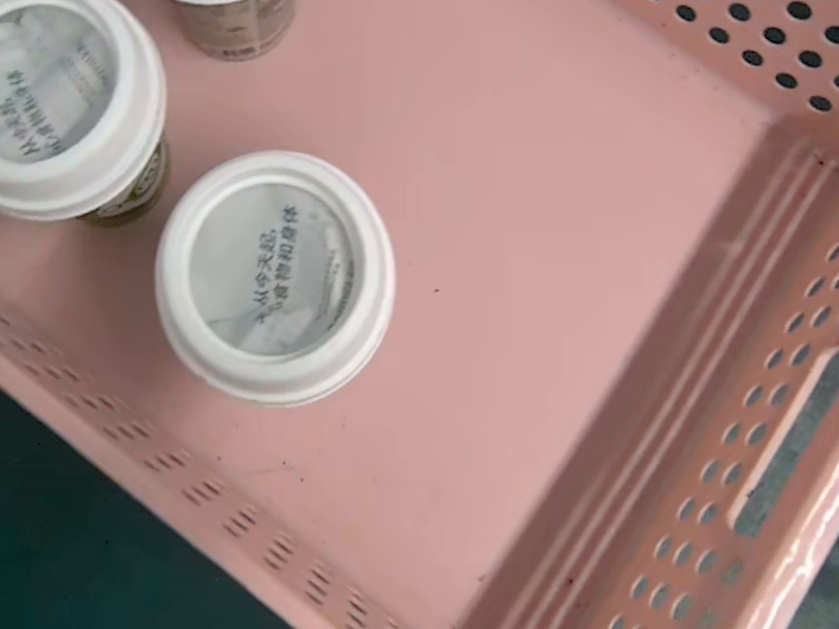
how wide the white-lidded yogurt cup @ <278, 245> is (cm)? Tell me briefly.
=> Maybe 6.7 cm.
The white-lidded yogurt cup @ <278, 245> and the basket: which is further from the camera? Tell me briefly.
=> It's the basket.
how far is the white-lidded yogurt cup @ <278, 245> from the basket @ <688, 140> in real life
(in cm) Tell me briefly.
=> approx 17.7 cm
